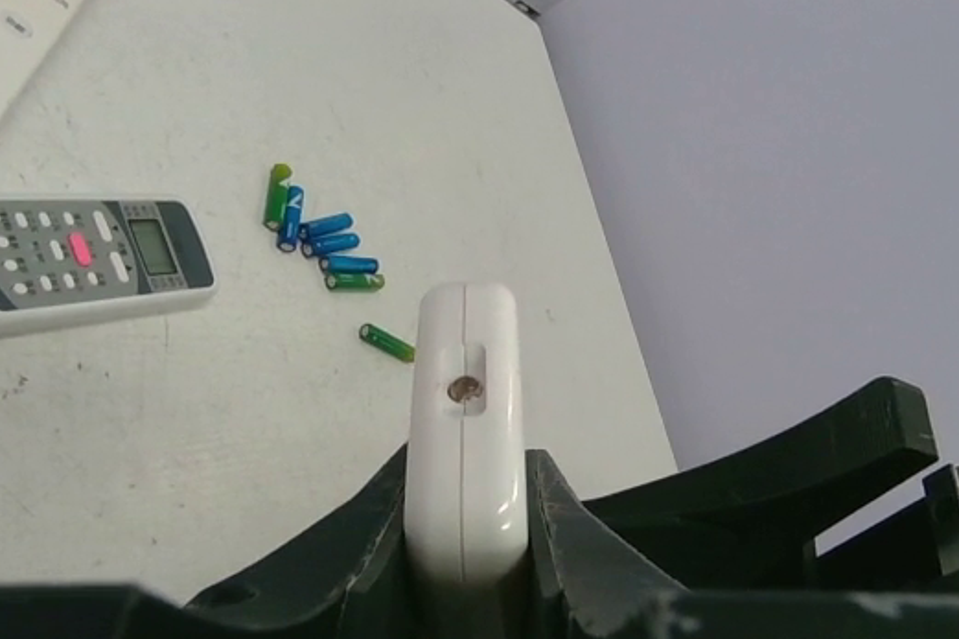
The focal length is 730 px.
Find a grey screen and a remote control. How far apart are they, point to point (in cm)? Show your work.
Grey screen: at (151, 247), depth: about 32.7 cm
Remote control: at (466, 341), depth: about 10.8 cm
Offset in the image plane: about 16.4 cm
Depth offset = 32.7 - 10.8 = 21.9 cm
Distance = sqrt(offset in the image plane^2 + depth offset^2) = sqrt(16.4^2 + 21.9^2) = 27.4 cm
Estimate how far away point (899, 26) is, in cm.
68.5
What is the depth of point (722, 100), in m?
0.782
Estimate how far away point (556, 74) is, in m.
0.893
